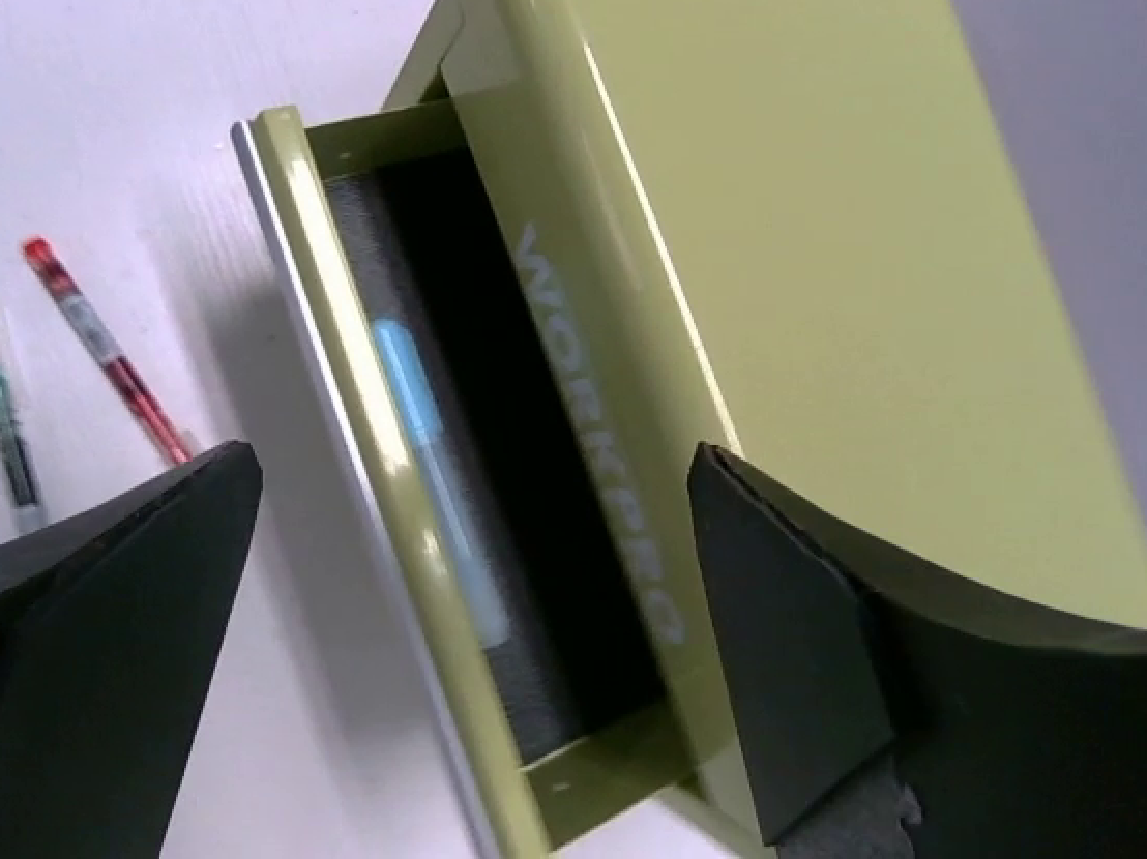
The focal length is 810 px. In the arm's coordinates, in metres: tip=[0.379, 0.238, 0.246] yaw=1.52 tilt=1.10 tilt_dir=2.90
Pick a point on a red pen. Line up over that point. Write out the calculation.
Red pen: at (63, 288)
Spot straight below the gripper: (373, 483)
Gap right in the picture ≈ -0.105 m
Gap up in the picture ≈ 0.081 m
Picture right, in the arm's axes = (cos(yaw), sin(yaw)) = (cos(1.52), sin(1.52)) = (0.051, 0.999)
Picture up, in the arm's axes = (-sin(yaw), cos(yaw)) = (-0.999, 0.051)
Move = gap right * picture right + gap up * picture up = -0.105 * (0.051, 0.999) + 0.081 * (-0.999, 0.051) = (-0.086, -0.101) m
Goal = tip + move = (0.379, 0.238) + (-0.086, -0.101) = (0.293, 0.137) m
Length of the move = sqrt((-0.086)^2 + (-0.101)^2) = 0.133 m
Lined up before moving (within 0.02 m)? 0.133 >= 0.02, so no
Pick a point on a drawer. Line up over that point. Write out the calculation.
Drawer: at (454, 439)
Spot straight below the gripper: (373, 483)
Gap right in the picture ≈ 0.040 m
Gap up in the picture ≈ 0.019 m
Picture right, in the arm's axes = (cos(yaw), sin(yaw)) = (cos(1.52), sin(1.52)) = (0.051, 0.999)
Picture up, in the arm's axes = (-sin(yaw), cos(yaw)) = (-0.999, 0.051)
Move = gap right * picture right + gap up * picture up = 0.040 * (0.051, 0.999) + 0.019 * (-0.999, 0.051) = (-0.017, 0.041) m
Goal = tip + move = (0.379, 0.238) + (-0.017, 0.041) = (0.362, 0.279) m
Length of the move = sqrt((-0.017)^2 + 0.041^2) = 0.044 m
Lined up before moving (within 0.02 m)? 0.044 >= 0.02, so no
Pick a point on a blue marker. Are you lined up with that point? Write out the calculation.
Blue marker: at (404, 352)
Spot straight below the gripper: (373, 483)
Gap right in the picture ≈ 0.016 m
Gap up in the picture ≈ 0.046 m
Picture right, in the arm's axes = (cos(yaw), sin(yaw)) = (cos(1.52), sin(1.52)) = (0.051, 0.999)
Picture up, in the arm's axes = (-sin(yaw), cos(yaw)) = (-0.999, 0.051)
Move = gap right * picture right + gap up * picture up = 0.016 * (0.051, 0.999) + 0.046 * (-0.999, 0.051) = (-0.045, 0.018) m
Goal = tip + move = (0.379, 0.238) + (-0.045, 0.018) = (0.334, 0.256) m
Length of the move = sqrt((-0.045)^2 + 0.018^2) = 0.048 m
Lined up (within 0.02 m)? 0.048 >= 0.02, so no
